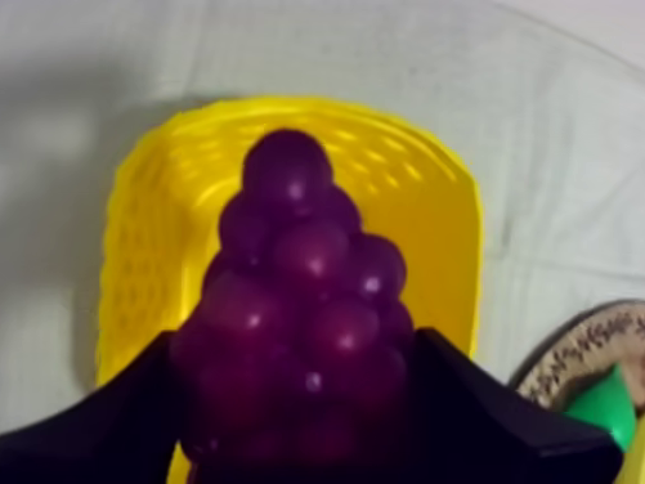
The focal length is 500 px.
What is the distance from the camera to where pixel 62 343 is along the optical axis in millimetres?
314

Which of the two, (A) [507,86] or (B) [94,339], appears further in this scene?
(A) [507,86]

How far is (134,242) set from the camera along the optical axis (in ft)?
0.81

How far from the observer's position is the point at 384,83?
367 mm

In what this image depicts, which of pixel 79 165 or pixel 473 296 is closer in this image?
pixel 473 296

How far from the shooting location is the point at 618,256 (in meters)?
0.40

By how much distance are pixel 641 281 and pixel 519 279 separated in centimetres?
15.3

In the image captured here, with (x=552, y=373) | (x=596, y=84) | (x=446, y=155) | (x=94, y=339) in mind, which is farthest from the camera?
(x=596, y=84)

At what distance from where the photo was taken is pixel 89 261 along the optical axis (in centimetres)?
32.1

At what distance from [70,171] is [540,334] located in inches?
15.32

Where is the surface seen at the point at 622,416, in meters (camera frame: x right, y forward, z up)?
(0.245, 0.332, -0.139)

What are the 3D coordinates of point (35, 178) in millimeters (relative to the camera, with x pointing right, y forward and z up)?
(-207, 316, 47)

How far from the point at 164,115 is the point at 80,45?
3.63 inches

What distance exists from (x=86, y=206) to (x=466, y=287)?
256 mm

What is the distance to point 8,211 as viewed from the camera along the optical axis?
31.0 centimetres

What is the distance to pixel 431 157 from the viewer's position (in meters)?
0.26

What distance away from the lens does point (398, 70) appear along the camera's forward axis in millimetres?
370

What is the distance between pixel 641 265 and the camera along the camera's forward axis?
41.0 centimetres

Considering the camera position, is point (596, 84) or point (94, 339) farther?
point (596, 84)

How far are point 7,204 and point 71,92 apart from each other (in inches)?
3.78

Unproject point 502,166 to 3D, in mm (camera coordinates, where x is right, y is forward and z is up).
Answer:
(147, 383, 61)

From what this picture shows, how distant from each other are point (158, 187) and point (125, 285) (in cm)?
6.1

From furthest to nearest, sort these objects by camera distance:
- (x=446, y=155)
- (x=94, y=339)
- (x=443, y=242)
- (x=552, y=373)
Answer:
(x=552, y=373)
(x=94, y=339)
(x=443, y=242)
(x=446, y=155)
